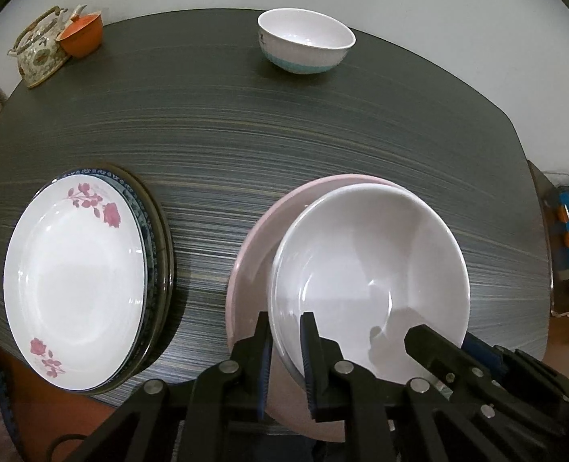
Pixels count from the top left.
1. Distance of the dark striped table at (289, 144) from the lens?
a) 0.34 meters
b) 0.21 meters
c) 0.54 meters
b
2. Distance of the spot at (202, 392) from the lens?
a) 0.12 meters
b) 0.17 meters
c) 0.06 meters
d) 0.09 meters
c
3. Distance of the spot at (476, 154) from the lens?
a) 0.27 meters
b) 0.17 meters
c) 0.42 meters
a
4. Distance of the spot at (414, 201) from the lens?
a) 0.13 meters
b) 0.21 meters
a
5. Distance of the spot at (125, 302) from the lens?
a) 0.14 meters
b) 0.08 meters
a
